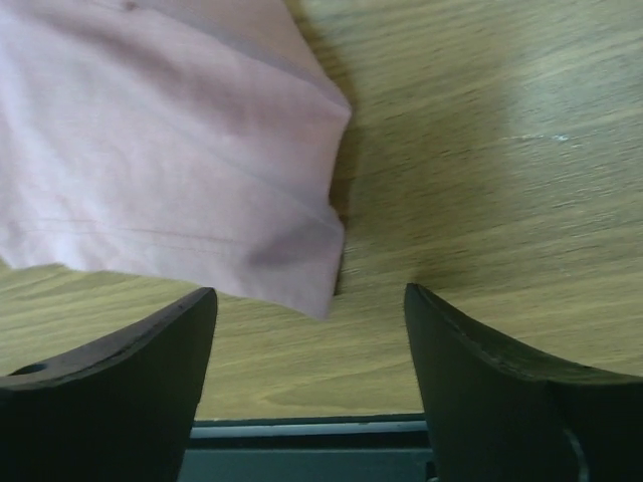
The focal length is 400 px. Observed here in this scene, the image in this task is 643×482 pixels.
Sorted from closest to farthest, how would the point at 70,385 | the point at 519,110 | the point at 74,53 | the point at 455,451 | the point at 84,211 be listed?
the point at 70,385
the point at 455,451
the point at 519,110
the point at 74,53
the point at 84,211

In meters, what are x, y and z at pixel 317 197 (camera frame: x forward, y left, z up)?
(0.145, 0.002, 0.017)

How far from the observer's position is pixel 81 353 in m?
0.085

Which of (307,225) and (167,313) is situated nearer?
(167,313)

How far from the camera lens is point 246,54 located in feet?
0.405

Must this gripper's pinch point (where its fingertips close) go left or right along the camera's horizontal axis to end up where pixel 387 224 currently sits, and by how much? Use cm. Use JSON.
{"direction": "right", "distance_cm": 2.8}

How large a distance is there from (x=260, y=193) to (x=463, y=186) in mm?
72

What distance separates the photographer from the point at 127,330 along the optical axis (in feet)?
0.324

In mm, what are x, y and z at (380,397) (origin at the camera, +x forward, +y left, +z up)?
(197, -28, -76)

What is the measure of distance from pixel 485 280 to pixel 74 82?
16.7cm

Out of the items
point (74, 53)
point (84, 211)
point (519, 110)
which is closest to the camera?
point (519, 110)

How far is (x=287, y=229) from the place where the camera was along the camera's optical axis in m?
0.155

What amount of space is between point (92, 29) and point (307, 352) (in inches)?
6.07

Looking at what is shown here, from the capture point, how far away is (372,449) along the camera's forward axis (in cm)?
22.1

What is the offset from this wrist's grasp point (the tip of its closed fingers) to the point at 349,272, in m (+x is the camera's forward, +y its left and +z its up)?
(0.011, -0.016, 0.008)

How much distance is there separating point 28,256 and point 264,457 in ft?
0.587

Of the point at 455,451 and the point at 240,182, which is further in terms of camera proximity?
the point at 240,182

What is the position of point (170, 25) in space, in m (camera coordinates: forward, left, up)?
(0.124, 0.048, 0.069)

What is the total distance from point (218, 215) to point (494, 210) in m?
0.103

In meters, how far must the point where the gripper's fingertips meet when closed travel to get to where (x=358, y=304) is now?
0.029

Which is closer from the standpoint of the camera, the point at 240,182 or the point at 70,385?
the point at 70,385

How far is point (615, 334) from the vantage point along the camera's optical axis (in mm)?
148

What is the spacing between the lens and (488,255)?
0.143 metres

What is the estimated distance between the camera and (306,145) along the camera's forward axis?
5.32 inches

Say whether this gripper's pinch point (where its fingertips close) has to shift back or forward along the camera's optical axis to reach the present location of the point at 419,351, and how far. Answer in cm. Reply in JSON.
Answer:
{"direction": "back", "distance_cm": 2.0}

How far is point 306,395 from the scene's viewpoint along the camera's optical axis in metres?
0.209

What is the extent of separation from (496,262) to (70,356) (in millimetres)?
132
